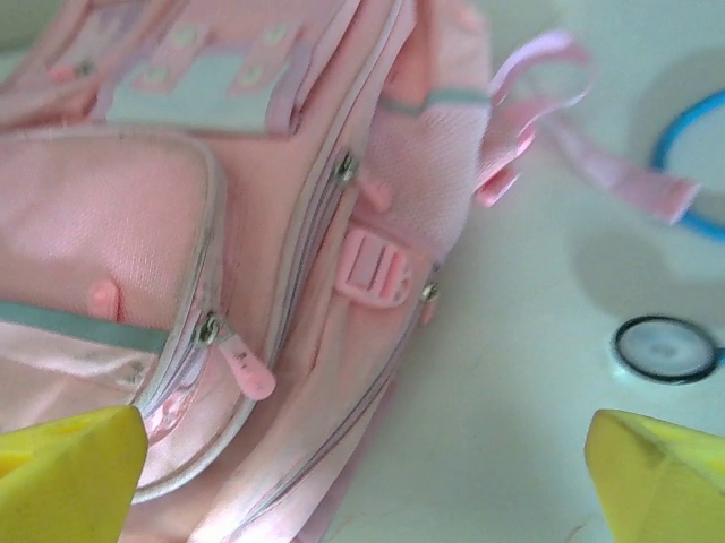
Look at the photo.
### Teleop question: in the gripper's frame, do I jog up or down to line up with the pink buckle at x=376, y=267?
In the end effector's frame, pointing straight at the pink buckle at x=376, y=267 requires the gripper to move down.

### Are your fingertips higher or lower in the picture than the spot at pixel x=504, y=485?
The fingertips are higher in the picture.

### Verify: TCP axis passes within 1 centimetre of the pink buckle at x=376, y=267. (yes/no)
no

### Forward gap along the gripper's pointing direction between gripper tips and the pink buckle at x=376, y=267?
The pink buckle at x=376, y=267 lies ahead of the gripper tips, along the gripper axis, by 12.3 centimetres.

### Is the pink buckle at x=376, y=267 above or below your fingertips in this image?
In the image, the pink buckle at x=376, y=267 is above the fingertips.

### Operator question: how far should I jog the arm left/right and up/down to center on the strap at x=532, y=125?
The planar move that aligns the end effector with the strap at x=532, y=125 is 11.3 centimetres to the right and 2.6 centimetres up.

